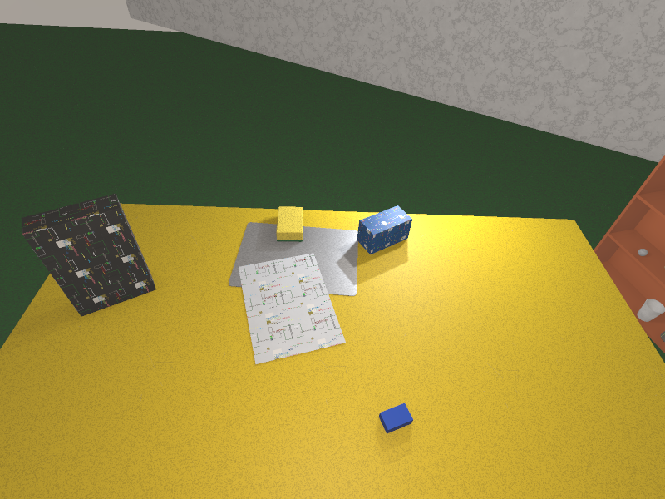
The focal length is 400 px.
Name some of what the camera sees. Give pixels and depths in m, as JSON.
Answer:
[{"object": "block", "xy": [396, 417], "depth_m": 0.790}, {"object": "sponge", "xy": [290, 224], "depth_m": 1.141}, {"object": "box", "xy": [384, 229], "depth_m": 1.084}]

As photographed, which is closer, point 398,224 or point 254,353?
point 254,353

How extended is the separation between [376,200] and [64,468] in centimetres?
226.1

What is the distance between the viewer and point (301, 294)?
101.5 centimetres

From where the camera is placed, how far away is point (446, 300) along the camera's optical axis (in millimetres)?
1026

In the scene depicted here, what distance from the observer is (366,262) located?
1107 mm

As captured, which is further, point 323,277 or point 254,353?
point 323,277

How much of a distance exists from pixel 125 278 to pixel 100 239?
133 millimetres

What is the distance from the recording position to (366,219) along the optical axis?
1112 millimetres

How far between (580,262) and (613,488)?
1.991 feet

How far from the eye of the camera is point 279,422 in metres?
0.795

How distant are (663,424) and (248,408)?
0.863 meters

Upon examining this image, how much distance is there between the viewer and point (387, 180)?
2.881m

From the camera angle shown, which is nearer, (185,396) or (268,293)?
(185,396)

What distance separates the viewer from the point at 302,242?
1147 millimetres

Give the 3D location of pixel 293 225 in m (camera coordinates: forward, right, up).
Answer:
(1.139, -0.111, 0.068)

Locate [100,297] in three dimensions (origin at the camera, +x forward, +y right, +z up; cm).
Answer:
(93.4, -54.8, -11.3)

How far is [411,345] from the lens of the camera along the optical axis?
0.929 metres
